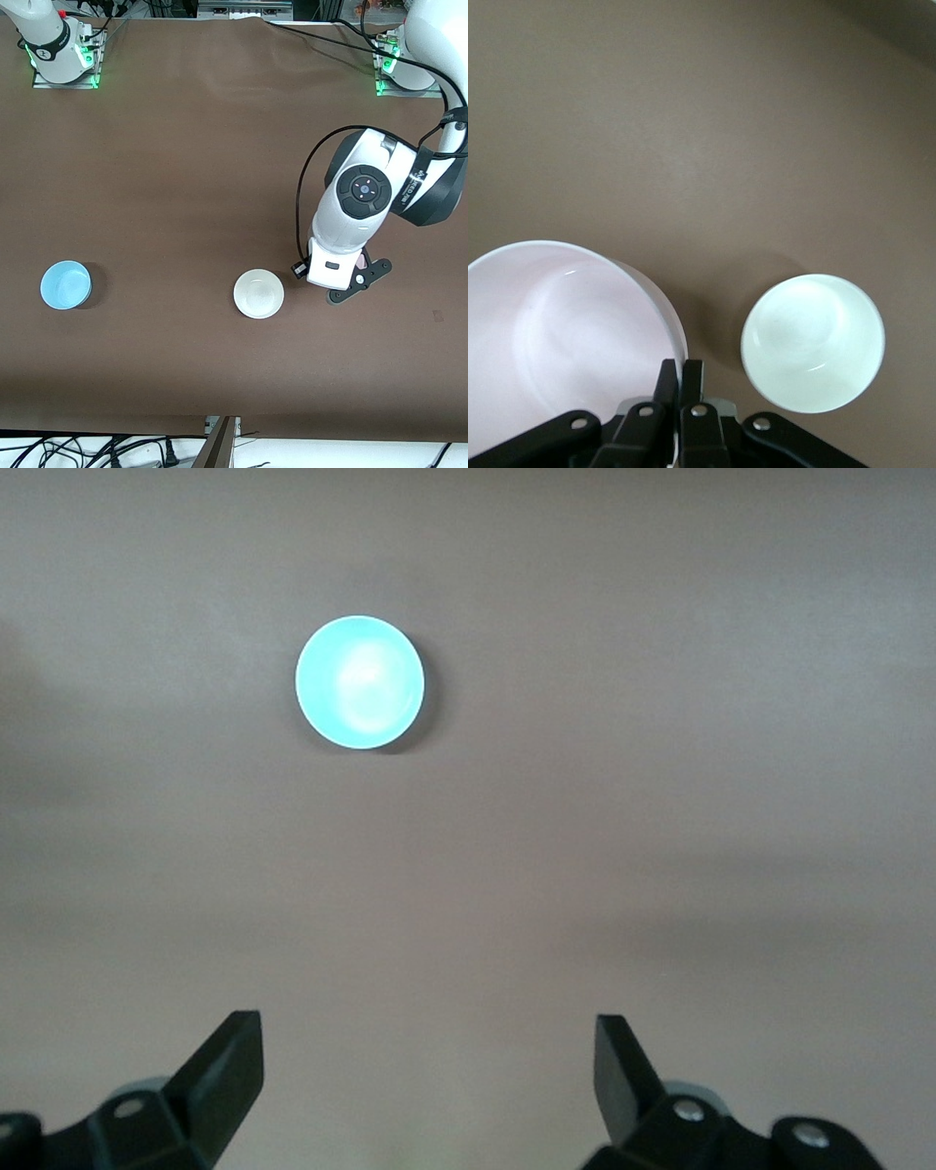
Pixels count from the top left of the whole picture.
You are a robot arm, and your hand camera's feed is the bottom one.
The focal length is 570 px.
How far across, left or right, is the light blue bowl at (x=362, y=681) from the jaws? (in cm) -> 9.3 centimeters left.
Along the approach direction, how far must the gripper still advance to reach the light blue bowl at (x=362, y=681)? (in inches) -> Approximately 16.2 inches.
